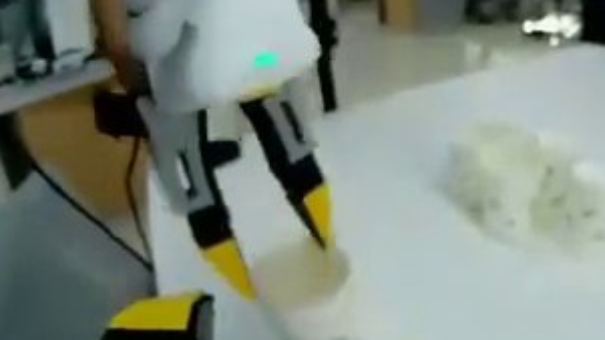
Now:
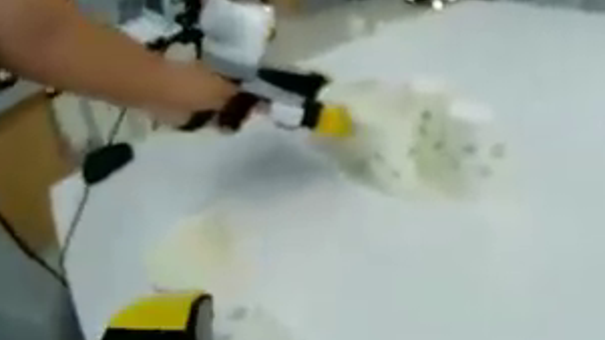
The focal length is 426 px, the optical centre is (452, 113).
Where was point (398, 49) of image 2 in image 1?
[520, 89]
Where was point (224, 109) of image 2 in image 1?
moved
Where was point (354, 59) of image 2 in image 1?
[475, 95]
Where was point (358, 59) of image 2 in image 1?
[479, 96]
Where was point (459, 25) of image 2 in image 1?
[581, 71]
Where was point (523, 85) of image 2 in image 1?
out of view
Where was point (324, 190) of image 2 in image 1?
[435, 226]
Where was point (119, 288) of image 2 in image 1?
[209, 285]
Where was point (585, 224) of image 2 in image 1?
out of view
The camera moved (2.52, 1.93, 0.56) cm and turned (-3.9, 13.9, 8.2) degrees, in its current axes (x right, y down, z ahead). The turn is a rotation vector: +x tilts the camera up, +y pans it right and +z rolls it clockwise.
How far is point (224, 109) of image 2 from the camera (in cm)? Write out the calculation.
Same point in image 1: it moved, so can't triangulate
Depth ≈ 38.4 cm
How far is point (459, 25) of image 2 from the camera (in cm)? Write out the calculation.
Same point in image 1: (581, 71)
Lens distortion: small
Corrected for the turn = (581, 71) rotated by (3.9, -13.9, -8.2) degrees = (466, 33)
Parallax in y = 33 - 25 = 8 px, too small to triangulate
Depth ≈ 100.0 cm
